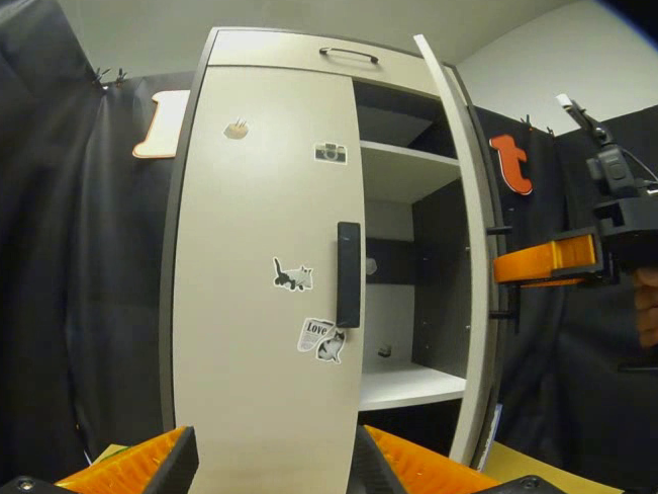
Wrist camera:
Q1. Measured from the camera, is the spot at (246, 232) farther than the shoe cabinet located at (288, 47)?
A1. no

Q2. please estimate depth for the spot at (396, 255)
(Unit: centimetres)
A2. Maybe 76.2 cm.

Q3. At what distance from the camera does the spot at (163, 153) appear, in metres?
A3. Roughly 0.788 m.

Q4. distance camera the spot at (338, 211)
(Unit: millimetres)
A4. Roughly 438 mm.

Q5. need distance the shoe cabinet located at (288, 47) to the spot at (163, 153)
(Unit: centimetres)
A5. ~49.8 cm

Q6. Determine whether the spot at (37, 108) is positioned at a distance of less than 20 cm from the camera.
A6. no

